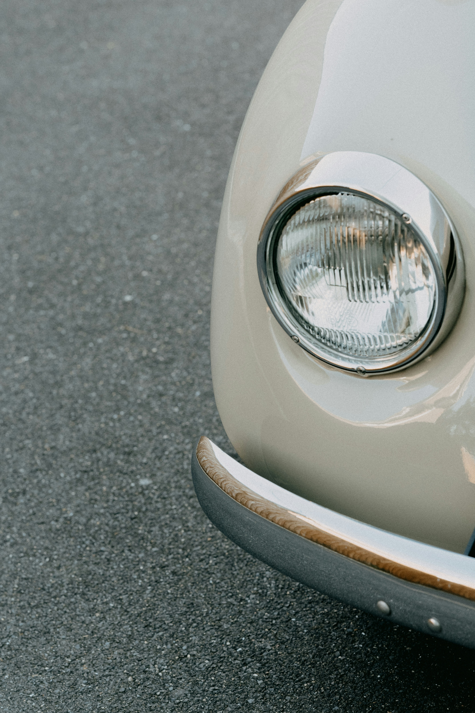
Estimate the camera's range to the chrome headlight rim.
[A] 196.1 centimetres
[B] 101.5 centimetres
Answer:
[B]
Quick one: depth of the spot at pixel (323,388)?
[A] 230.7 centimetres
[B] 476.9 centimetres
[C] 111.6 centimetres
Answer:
[C]
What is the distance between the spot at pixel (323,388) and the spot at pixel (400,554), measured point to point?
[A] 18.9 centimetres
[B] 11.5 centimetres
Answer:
[A]
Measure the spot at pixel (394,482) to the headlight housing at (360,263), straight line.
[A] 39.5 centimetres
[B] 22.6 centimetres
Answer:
[B]
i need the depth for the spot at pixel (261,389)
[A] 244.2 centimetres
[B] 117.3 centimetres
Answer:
[B]
